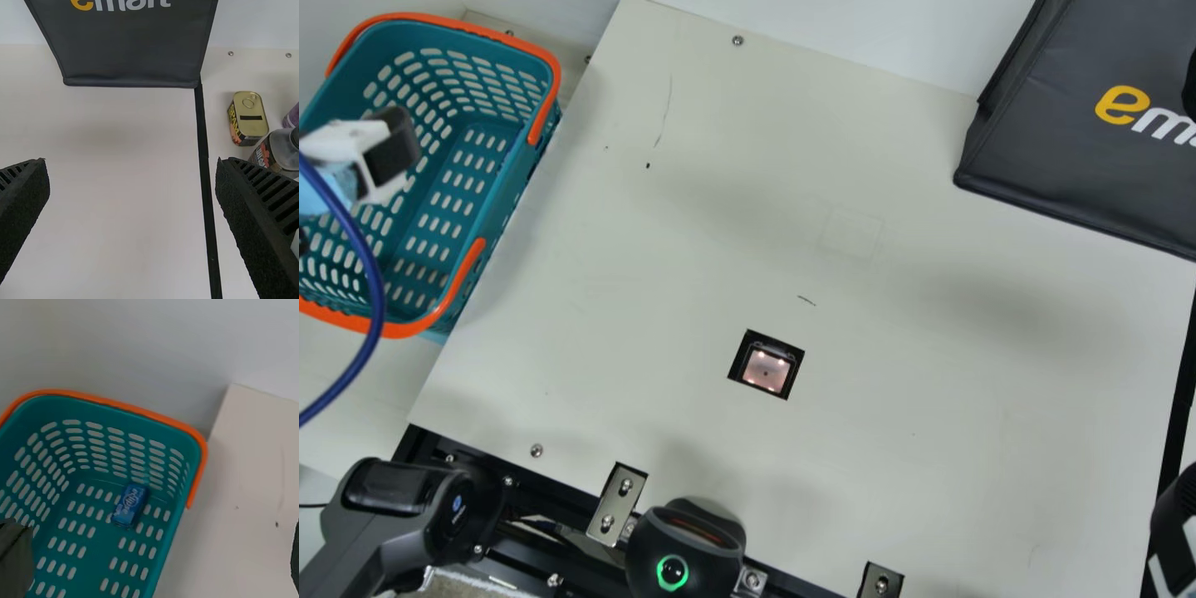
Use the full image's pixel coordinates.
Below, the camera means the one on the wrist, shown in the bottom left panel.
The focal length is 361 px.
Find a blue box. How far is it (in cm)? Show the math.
Pixel: (131, 505)
Edges: (120, 525), (139, 485)
Apparent size = √((139 - 120)² + (525 - 485)²) = 44 px
Physical size ≈ 8.0 cm
Distance = focal length · physical size / apparent size = 361 · 8.0 / 44 = 65.6 cm
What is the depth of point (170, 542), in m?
0.398
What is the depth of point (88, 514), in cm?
63.3
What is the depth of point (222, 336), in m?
0.530
